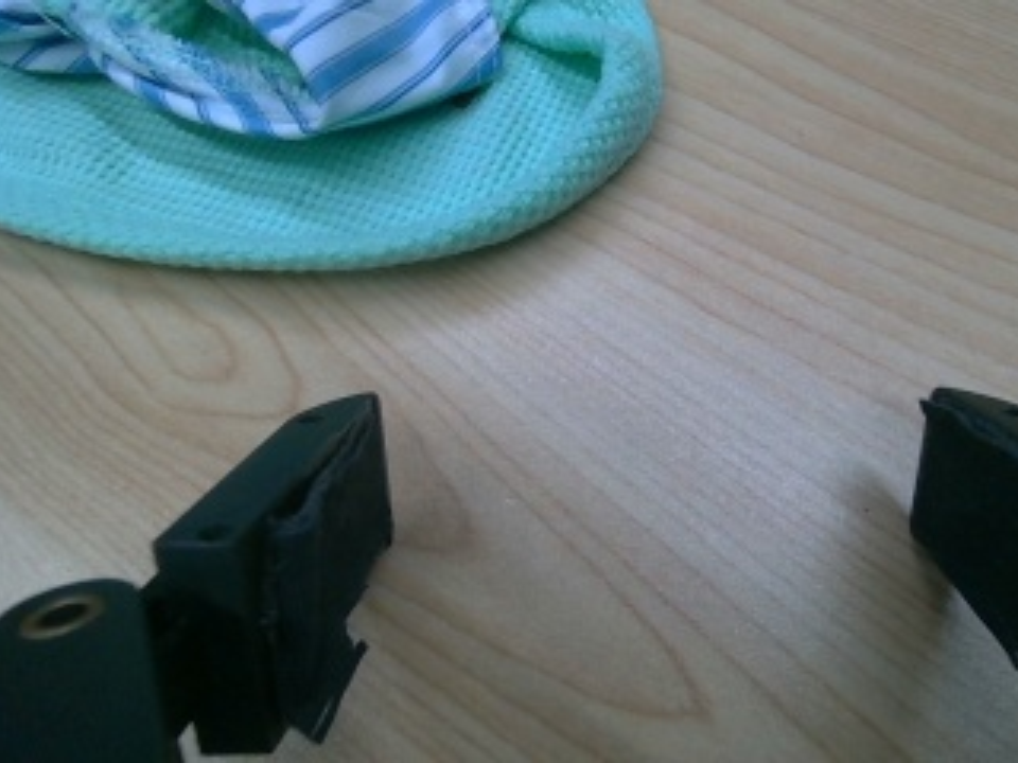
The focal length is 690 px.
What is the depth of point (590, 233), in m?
0.130
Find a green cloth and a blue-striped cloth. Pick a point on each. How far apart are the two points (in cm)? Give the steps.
Green cloth: at (52, 157), depth ≈ 13.2 cm
Blue-striped cloth: at (246, 87), depth ≈ 12.8 cm
Gap across the image ≈ 4.1 cm
Depth gap = 13.2 - 12.8 = 0.4 cm
Distance = √(gap across the image² + depth gap²) = √(4.1² + 0.4²) = 4.1 cm
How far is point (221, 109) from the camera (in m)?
0.127
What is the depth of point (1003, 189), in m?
0.136
